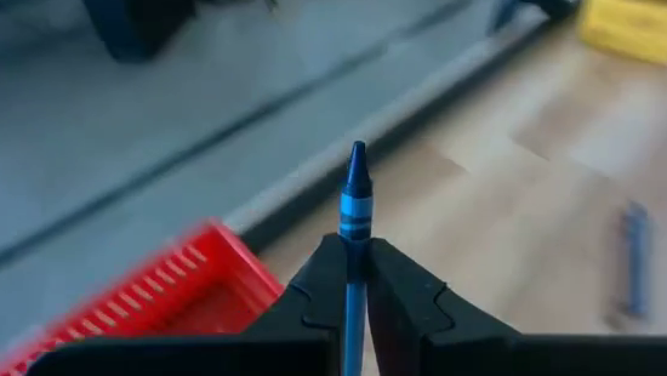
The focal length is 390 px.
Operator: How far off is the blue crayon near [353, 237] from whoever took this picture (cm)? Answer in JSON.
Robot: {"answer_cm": 10}
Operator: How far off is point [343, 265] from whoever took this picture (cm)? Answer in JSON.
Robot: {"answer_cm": 9}
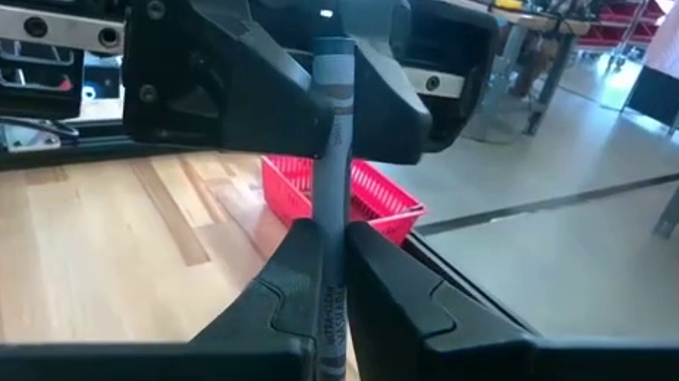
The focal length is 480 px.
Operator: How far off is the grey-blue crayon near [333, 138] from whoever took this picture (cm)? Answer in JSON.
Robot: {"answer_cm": 10}
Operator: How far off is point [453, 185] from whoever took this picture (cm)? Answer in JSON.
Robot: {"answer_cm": 265}
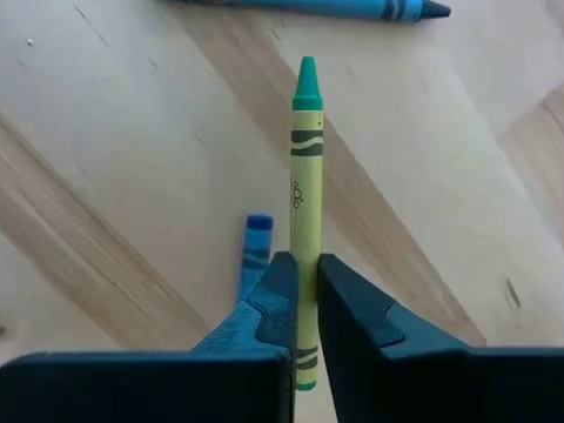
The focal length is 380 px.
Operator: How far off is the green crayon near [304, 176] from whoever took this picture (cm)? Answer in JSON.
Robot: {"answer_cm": 10}
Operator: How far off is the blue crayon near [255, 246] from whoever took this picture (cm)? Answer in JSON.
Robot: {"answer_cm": 12}
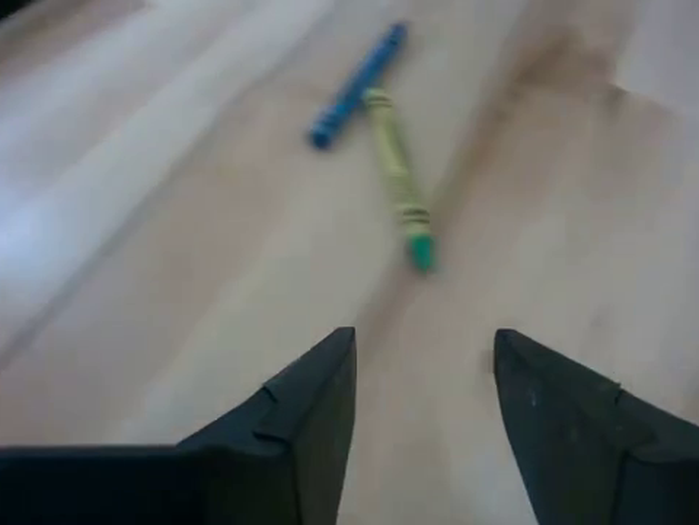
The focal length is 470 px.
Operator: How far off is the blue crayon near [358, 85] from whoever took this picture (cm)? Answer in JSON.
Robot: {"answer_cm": 21}
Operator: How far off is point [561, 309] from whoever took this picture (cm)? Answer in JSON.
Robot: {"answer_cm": 16}
